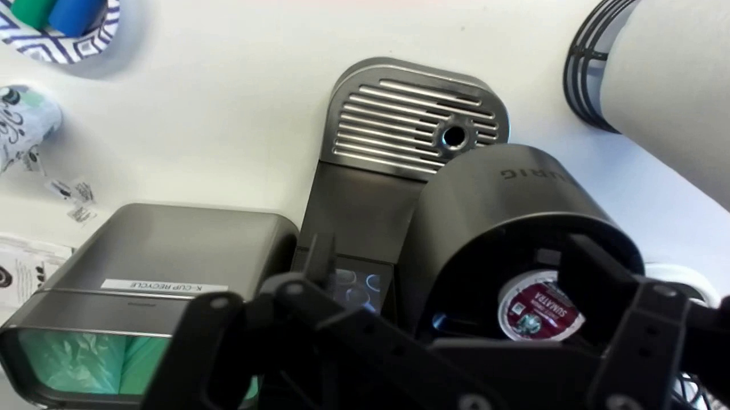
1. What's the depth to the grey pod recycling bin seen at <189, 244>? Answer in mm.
475 mm
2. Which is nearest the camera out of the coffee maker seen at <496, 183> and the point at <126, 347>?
the coffee maker seen at <496, 183>
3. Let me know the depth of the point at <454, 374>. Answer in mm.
75 mm
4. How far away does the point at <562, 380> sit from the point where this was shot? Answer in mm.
85 mm
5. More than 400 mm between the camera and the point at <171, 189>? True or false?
true
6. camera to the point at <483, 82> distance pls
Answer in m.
0.45 m
